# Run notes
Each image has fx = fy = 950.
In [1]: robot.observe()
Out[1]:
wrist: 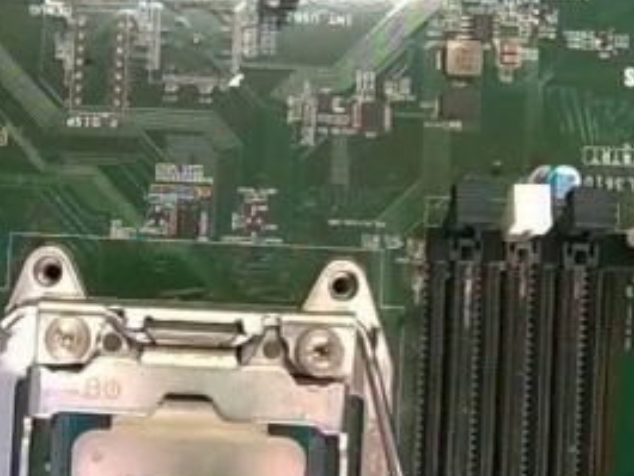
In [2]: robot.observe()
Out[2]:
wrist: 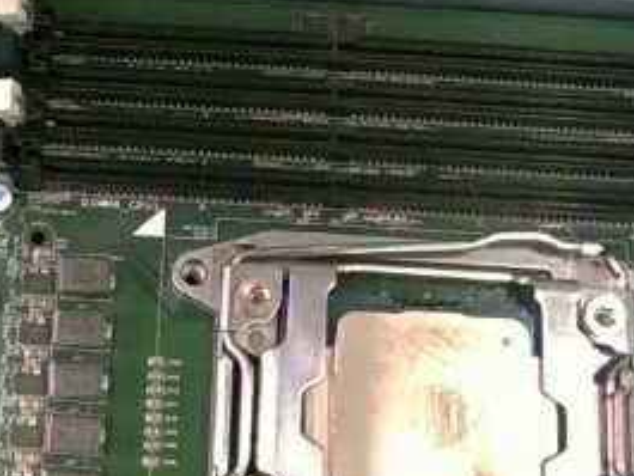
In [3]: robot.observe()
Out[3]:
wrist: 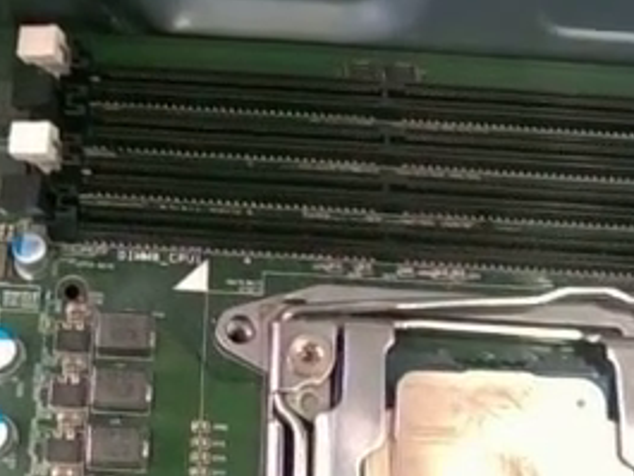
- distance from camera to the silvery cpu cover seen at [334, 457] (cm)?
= 17.0
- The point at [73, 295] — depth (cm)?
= 17.6
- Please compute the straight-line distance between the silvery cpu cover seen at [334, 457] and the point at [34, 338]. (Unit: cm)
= 5.9
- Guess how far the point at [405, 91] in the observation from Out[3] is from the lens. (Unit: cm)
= 19.9
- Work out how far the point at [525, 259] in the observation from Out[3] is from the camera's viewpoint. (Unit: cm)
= 19.3
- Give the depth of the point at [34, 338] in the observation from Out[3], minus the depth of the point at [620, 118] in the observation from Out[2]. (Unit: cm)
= -3.9
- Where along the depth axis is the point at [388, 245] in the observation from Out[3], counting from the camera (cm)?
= 18.9
